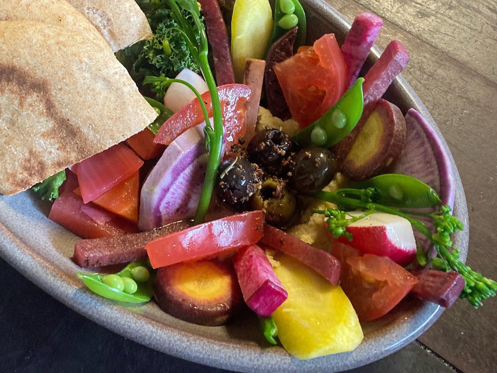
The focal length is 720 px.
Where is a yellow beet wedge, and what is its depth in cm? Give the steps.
Pixel: (313, 313)
Endpoints: (276, 252), (338, 351)
Apparent size = √((338 - 276)² + (351 - 252)²) = 117 px
True size ≈ 4.5 cm
Distance = focal length × true size / apparent size = 720 × 4.5 / 117 = 27.7 cm
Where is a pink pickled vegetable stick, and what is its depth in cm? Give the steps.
Pixel: (376, 89)
Endpoints: (337, 160), (400, 43)
Apparent size = √((400 - 337)² + (160 - 43)²) = 133 px
True size ≈ 5.8 cm
Distance = focal length × true size / apparent size = 720 × 5.8 / 133 = 31.4 cm
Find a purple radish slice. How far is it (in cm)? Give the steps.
Pixel: (174, 182)
Endpoints: (146, 231), (200, 129)
Apparent size = √((200 - 146)² + (231 - 129)²) = 115 px
True size ≈ 4.9 cm
Distance = focal length × true size / apparent size = 720 × 4.9 / 115 = 30.7 cm
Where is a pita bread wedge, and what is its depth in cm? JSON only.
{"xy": [29, 95], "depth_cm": 28.8}
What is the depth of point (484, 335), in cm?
32.5
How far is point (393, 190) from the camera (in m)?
0.297
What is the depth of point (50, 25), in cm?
29.2
